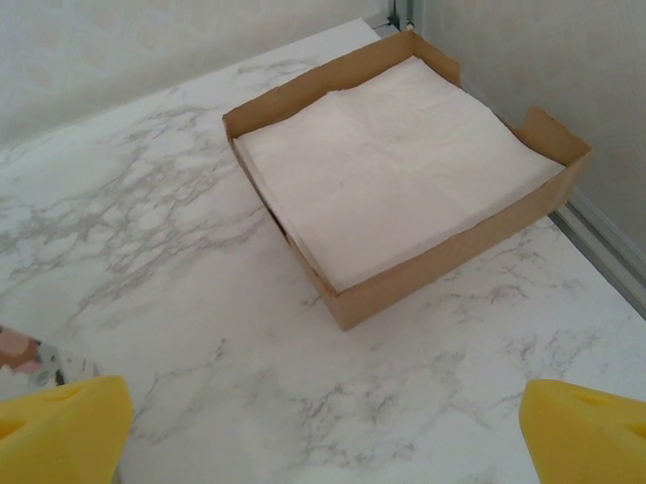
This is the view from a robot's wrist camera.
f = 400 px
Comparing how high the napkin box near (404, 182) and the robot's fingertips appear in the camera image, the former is higher.
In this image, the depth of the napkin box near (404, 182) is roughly 30.7 cm.
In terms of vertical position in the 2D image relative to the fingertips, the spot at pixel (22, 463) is further down.
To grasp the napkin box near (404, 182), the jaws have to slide right.
